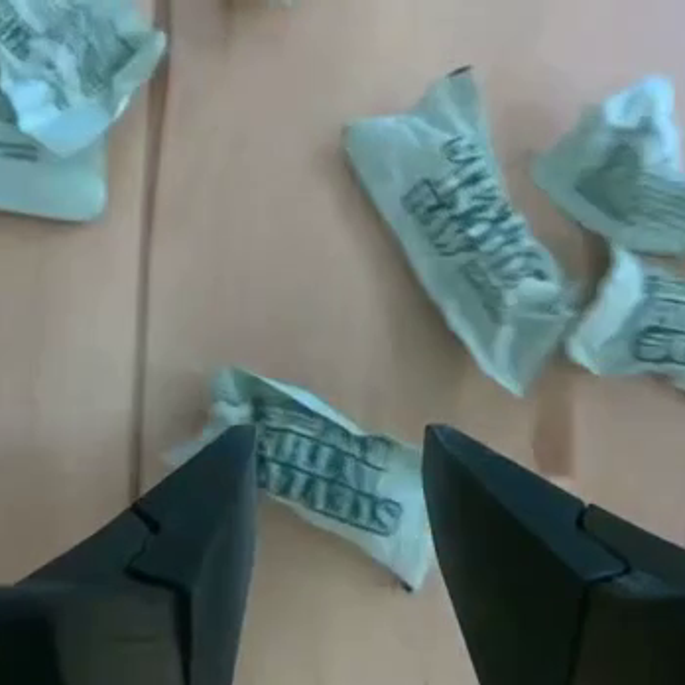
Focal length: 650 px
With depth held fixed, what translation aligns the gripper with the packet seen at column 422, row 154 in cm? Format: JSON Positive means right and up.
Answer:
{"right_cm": 1.4, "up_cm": 4.8}
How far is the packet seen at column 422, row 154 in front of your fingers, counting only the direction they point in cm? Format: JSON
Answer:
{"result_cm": 3.2}
